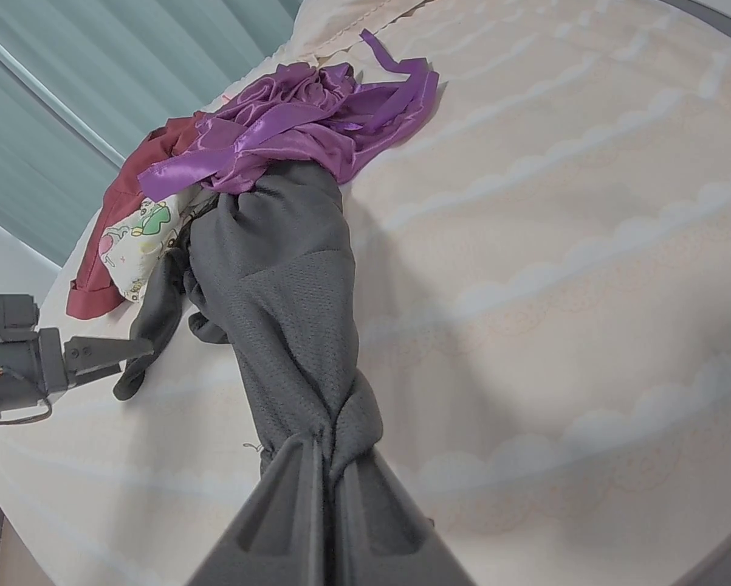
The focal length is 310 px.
- Does the spot at x=507, y=84 or the spot at x=161, y=50 sit farther from the camera? Use a full sentence.
- Seen from the camera, of the spot at x=507, y=84 and the spot at x=161, y=50 the further one is the spot at x=161, y=50.
- Does the spot at x=541, y=417 or the spot at x=225, y=202 sit farther from the camera? Use a full sentence.
- Seen from the camera, of the spot at x=541, y=417 and the spot at x=225, y=202 the further one is the spot at x=225, y=202.
- Does the spot at x=83, y=68 or the spot at x=140, y=241 sit farther from the camera? Use a full sentence.
- Seen from the camera, of the spot at x=83, y=68 and the spot at x=140, y=241 the further one is the spot at x=83, y=68.
